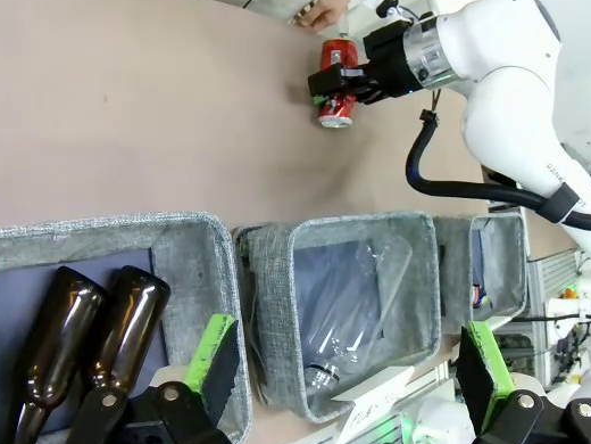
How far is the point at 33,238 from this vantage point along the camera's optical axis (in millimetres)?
249

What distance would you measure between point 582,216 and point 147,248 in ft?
1.458

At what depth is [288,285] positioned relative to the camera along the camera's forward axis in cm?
40.4

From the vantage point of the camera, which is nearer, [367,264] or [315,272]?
[315,272]

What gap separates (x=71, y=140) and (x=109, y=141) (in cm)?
4.4

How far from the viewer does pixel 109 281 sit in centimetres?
38.2

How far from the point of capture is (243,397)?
361mm

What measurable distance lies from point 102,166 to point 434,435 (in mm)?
846

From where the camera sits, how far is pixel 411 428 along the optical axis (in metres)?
0.838

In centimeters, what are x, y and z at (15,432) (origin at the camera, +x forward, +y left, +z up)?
(26.6, 24.8, -18.0)

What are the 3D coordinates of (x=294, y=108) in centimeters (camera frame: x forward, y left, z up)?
(58.6, 0.2, 16.5)

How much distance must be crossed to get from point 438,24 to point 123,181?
0.402 m

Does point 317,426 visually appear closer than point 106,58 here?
No

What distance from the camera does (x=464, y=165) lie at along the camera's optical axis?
0.906m

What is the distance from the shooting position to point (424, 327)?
59.3cm

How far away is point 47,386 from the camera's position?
0.962 ft

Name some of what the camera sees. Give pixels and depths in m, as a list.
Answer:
- can (335, 100): 0.570 m

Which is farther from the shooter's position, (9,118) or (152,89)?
(152,89)
